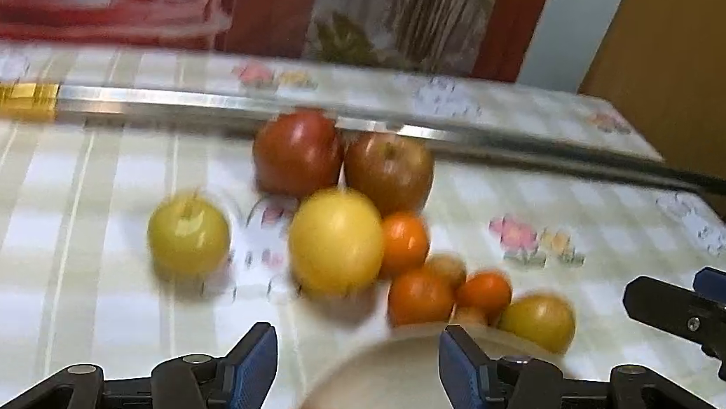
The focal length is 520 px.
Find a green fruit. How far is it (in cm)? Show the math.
Pixel: (188, 229)
Opposite edges: (188, 193), (188, 276)
Apparent size = 276 - 193 = 83 px
Real size ≈ 4.3 cm
Depth = focal length · real size / apparent size = 520 · 4.3 / 83 = 26.9 cm
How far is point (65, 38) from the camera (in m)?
0.584
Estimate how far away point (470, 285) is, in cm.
29.5
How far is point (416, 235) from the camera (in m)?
0.309
